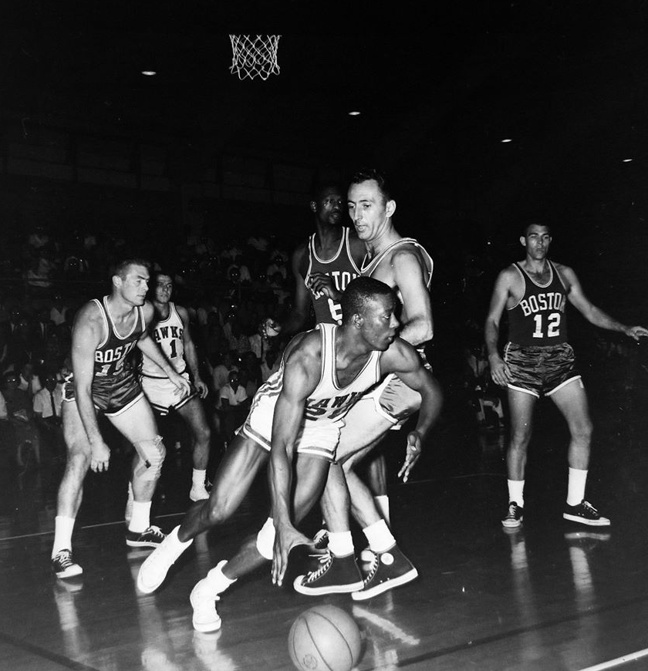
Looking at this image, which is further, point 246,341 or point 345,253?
point 246,341

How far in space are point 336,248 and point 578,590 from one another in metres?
2.55

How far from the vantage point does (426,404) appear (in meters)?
3.95

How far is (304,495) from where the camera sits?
385 centimetres

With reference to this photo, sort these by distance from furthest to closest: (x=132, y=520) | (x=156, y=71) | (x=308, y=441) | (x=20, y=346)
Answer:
(x=156, y=71), (x=20, y=346), (x=132, y=520), (x=308, y=441)

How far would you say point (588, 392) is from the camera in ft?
48.2

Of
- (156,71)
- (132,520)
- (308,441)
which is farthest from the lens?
(156,71)

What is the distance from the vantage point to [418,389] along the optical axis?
158 inches

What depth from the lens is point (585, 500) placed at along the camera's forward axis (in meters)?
5.63

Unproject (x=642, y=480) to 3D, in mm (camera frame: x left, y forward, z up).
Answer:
(-3048, 7699, -1385)

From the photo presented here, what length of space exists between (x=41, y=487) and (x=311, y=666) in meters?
5.59

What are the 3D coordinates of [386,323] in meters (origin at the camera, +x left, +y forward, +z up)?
(-0.28, 3.58, 0.05)

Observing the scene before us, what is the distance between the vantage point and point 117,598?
4138 millimetres

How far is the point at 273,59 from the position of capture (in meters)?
7.03

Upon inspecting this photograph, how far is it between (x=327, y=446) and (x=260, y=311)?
7.61 m

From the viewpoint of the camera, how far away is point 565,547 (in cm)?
496

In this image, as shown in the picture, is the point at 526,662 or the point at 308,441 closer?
the point at 526,662

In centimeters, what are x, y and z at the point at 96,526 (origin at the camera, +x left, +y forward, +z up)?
(169, 599, -142)

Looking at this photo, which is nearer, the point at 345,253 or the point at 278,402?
the point at 278,402

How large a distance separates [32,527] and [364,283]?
3646mm

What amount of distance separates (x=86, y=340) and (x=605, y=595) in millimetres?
3194

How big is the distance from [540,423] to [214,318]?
6.00 m

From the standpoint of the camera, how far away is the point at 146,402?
524 centimetres
